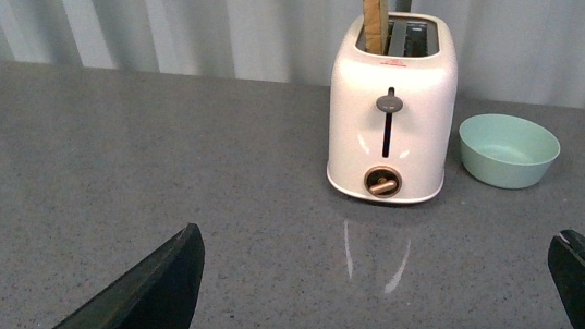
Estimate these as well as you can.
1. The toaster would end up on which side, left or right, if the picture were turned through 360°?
right
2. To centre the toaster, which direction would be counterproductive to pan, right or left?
left
